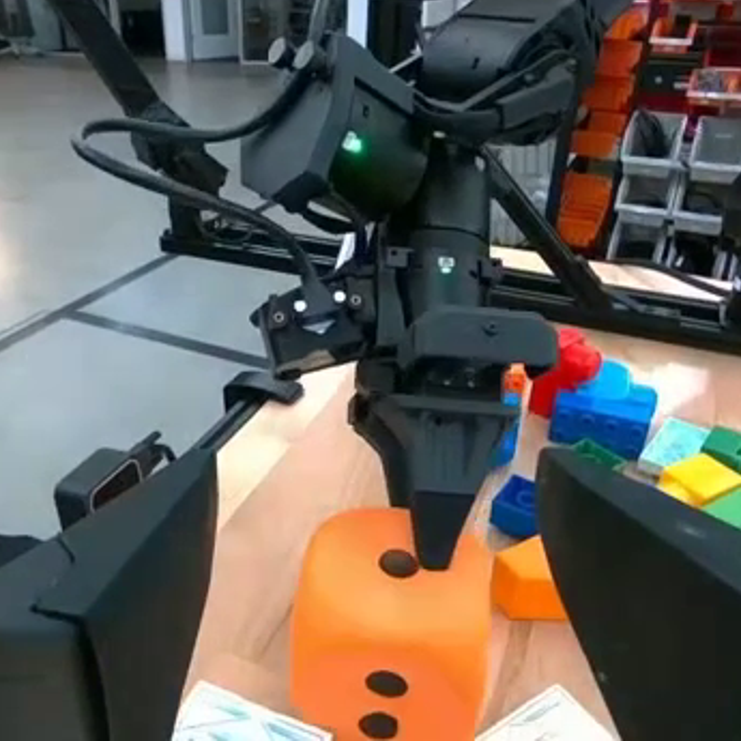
the green block located at (724, 441) along-axis offset from the jaw tips: 308 mm
the blue block located at (606, 411) from gripper fingertips: 420 mm
lateral move to align with the green block located at (724, 441): right by 261 mm
